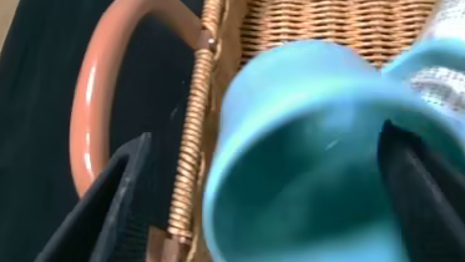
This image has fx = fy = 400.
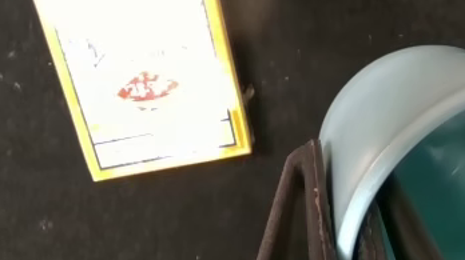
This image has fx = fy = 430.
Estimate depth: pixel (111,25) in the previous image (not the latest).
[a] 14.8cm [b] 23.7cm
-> a
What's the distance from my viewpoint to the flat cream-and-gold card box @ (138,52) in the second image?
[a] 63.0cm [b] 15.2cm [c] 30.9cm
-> b
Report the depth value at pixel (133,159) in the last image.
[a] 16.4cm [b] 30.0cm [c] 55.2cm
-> a
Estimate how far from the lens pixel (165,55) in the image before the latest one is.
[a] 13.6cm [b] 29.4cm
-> b
